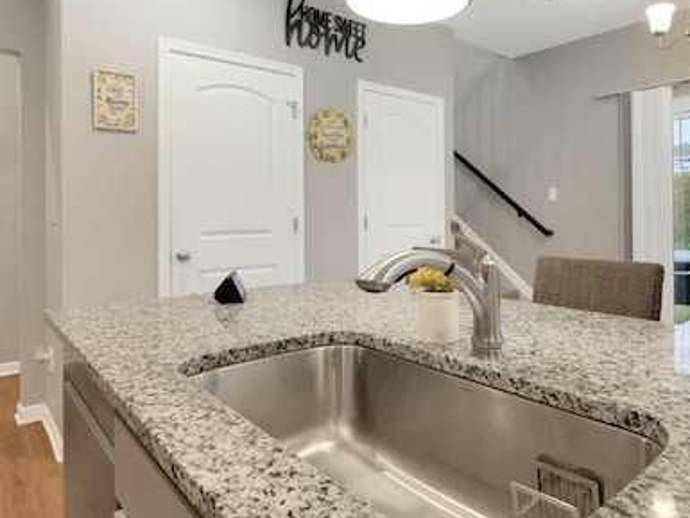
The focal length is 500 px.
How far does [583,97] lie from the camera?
13.1ft

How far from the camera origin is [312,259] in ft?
10.5

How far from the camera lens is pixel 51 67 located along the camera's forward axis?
2557 mm

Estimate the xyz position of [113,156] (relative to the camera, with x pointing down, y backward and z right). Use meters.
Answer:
(-0.50, -2.51, -1.09)

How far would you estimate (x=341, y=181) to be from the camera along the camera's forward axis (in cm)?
326

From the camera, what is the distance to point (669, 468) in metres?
0.52

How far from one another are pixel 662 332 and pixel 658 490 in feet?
2.40

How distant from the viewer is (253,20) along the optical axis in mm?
2866

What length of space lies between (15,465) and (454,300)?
2.46 metres

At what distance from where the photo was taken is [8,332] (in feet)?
13.1

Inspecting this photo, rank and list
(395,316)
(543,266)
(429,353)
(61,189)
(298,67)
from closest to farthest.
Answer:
1. (429,353)
2. (395,316)
3. (543,266)
4. (61,189)
5. (298,67)

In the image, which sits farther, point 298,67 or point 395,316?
point 298,67

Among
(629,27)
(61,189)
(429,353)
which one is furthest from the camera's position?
(629,27)

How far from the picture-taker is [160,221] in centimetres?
265

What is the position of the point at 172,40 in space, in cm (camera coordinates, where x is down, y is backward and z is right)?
(-113, -262, -87)

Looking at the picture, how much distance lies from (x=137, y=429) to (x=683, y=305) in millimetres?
4175

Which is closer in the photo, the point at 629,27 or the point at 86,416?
the point at 86,416

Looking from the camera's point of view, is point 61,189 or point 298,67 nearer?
point 61,189

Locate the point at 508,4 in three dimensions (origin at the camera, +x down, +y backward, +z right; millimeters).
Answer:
(-1807, -3329, 1160)

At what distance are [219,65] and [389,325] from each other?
6.96 feet

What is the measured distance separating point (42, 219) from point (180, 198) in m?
0.78

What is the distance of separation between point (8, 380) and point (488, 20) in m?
4.30

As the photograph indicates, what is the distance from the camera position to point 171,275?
8.90ft
